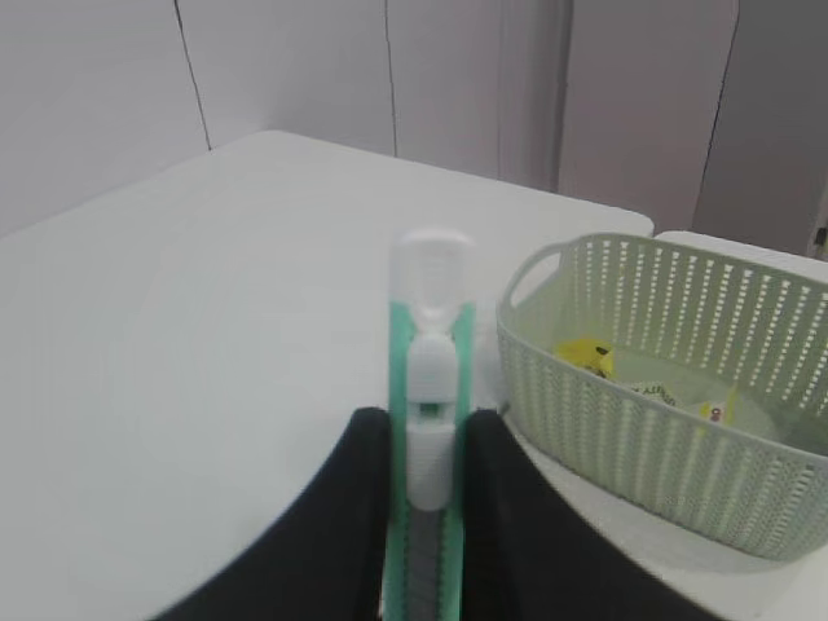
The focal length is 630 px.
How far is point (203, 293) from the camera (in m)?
0.599
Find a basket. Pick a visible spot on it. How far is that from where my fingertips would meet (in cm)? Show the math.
Where the fingertips would meet: at (426, 457), depth ≈ 12.0 cm
Basket: at (722, 320), depth ≈ 42.8 cm
Ahead = object depth - fingertip depth = 42.8 - 12.0 = 30.8 cm
Right of the fingertips ≈ 20.3 cm
Down from the fingertips ≈ -1.1 cm
Distance = sqrt(ahead^2 + right^2 + down^2) = sqrt(30.8^2 + 20.3^2 + (-1.1)^2) = 36.9 cm
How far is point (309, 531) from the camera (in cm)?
7.9
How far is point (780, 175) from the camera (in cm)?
129.1
